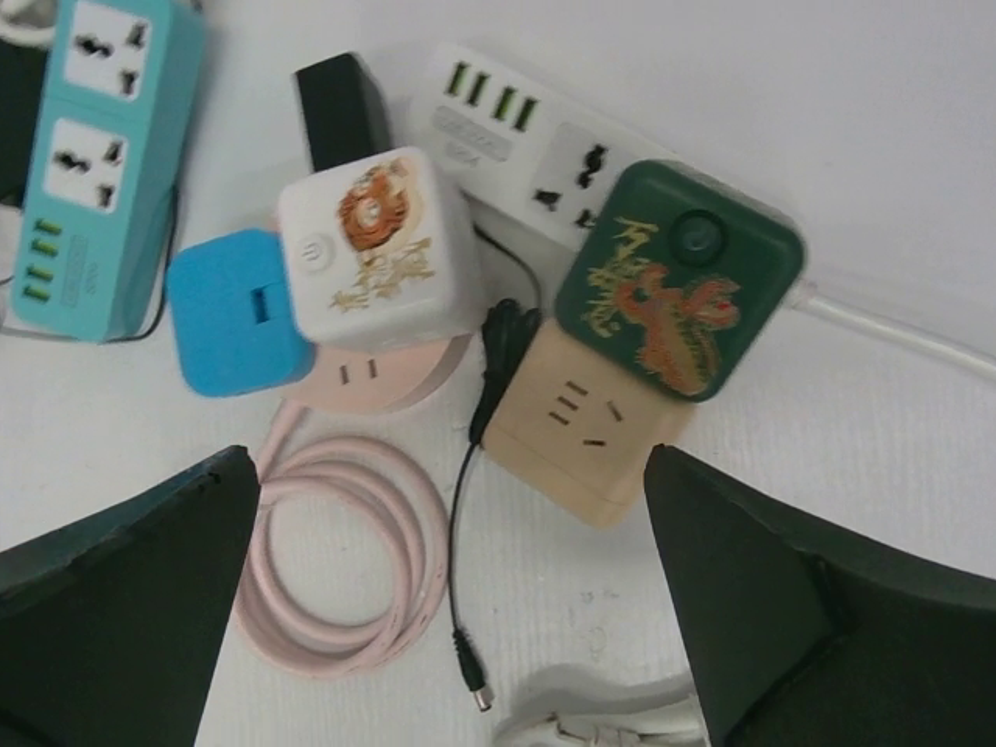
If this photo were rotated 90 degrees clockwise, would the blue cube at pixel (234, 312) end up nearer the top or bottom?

top

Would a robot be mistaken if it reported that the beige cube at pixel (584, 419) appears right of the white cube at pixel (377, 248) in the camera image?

no

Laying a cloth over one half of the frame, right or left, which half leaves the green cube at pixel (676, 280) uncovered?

left

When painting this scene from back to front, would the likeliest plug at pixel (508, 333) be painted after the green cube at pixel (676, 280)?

no

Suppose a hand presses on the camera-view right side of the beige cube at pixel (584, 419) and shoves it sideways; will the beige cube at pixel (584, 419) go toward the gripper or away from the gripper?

toward the gripper

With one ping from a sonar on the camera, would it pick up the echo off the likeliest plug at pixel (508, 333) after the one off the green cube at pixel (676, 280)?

yes

